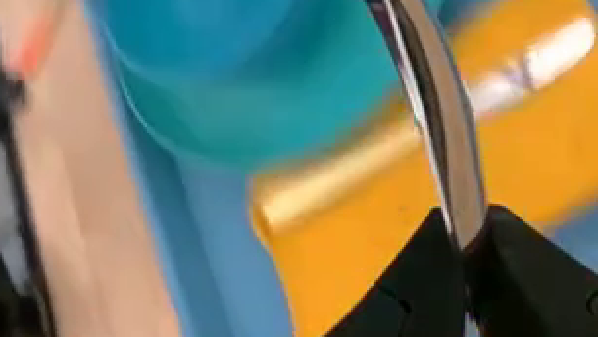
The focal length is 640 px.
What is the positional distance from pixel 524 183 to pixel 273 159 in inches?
5.82

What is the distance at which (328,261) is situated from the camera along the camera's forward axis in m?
0.37

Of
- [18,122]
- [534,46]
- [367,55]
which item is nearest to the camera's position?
[534,46]

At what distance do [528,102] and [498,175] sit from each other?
0.04 meters

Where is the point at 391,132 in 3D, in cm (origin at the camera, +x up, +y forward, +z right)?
(2.0, 35.3, 5.3)

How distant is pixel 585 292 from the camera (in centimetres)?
6.9

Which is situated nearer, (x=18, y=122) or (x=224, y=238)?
(x=224, y=238)

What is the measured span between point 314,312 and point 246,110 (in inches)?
5.39

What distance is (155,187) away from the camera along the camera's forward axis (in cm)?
44.6

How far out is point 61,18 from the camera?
1.813 feet

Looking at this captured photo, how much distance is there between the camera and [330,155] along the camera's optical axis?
0.37 metres

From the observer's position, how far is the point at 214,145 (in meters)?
0.41

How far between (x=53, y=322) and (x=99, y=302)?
4.7cm

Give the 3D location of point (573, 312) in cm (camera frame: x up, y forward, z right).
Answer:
(-1.5, 6.5, 2.9)

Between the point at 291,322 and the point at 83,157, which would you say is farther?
the point at 83,157

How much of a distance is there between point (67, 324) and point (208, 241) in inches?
5.52

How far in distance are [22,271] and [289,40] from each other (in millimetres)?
300

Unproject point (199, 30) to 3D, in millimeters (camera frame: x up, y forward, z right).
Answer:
(86, 401, -60)

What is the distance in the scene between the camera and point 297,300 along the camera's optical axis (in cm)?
37.3

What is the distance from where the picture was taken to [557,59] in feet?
1.01

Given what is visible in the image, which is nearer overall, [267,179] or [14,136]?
[267,179]

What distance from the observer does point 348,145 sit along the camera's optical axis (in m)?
0.36

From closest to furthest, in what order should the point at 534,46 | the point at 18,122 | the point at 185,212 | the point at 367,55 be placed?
1. the point at 534,46
2. the point at 367,55
3. the point at 185,212
4. the point at 18,122
